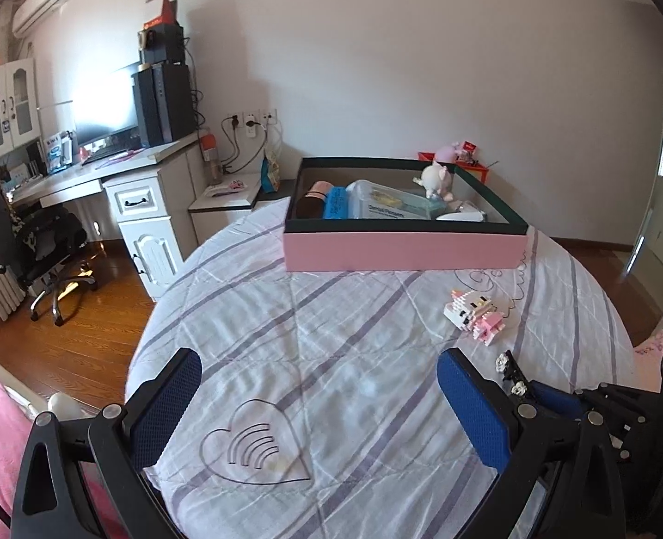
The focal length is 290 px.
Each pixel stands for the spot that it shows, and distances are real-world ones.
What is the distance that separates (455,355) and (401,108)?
1.449m

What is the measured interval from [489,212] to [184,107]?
51.32 inches

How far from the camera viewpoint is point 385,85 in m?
1.173

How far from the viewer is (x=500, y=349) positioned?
20.8cm

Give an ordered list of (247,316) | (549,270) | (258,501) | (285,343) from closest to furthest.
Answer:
(258,501) < (285,343) < (247,316) < (549,270)

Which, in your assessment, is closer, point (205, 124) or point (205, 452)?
point (205, 452)

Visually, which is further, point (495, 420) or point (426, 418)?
point (426, 418)

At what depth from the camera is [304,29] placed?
0.993 m

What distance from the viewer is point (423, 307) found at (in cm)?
25.2

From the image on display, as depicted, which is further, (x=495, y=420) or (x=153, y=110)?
(x=153, y=110)

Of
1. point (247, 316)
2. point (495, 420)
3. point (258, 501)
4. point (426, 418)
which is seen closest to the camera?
point (495, 420)

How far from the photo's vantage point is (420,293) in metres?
0.267

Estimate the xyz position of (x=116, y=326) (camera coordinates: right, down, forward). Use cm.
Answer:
(-107.0, 29.1, 110.4)

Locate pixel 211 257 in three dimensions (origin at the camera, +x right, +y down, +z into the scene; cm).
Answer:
(-14.1, -1.4, 31.2)

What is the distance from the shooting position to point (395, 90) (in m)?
1.186

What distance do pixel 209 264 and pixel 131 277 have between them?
60.79 inches

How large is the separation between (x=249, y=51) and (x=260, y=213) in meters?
1.197

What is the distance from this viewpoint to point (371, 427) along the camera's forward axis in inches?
6.33

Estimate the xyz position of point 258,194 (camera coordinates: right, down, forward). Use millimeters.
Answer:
(-340, -351, 1269)

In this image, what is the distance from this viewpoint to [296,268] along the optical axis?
0.972 ft

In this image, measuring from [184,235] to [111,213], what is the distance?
104.8 centimetres

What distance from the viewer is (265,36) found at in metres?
1.000

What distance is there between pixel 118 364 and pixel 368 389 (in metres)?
1.257
